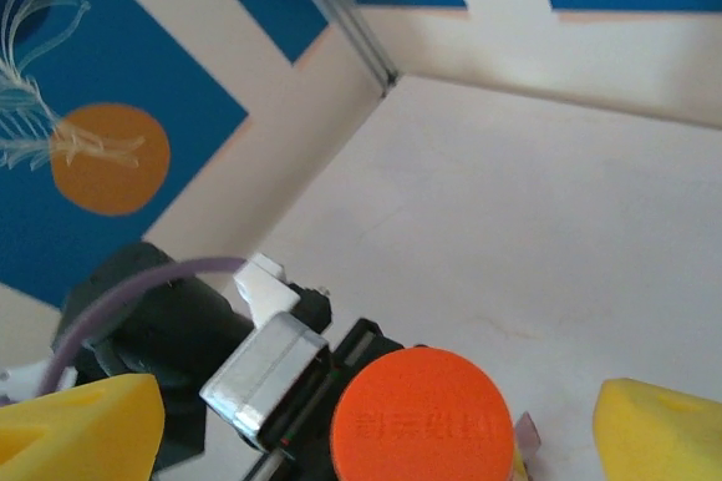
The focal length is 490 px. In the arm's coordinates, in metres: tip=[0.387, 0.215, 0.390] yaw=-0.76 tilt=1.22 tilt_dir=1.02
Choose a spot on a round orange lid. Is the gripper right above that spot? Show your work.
Round orange lid: at (421, 424)
Going straight down, the gripper lands at: (470, 458)
Gap right in the picture: about -0.012 m
Gap up in the picture: about 0.009 m
Picture right, in the arm's axes = (cos(yaw), sin(yaw)) = (cos(-0.76), sin(-0.76)) = (0.725, -0.689)
Picture up, in the arm's axes = (-sin(yaw), cos(yaw)) = (0.689, 0.725)
Move = gap right * picture right + gap up * picture up = -0.012 * (0.725, -0.689) + 0.009 * (0.689, 0.725) = (-0.002, 0.015) m
Target = tip + move = (0.387, 0.215) + (-0.002, 0.015) = (0.385, 0.230) m
Length of the move = sqrt((-0.002)^2 + 0.015^2) = 0.015 m
Lined up (within 0.02 m)? 0.015 < 0.02, so yes
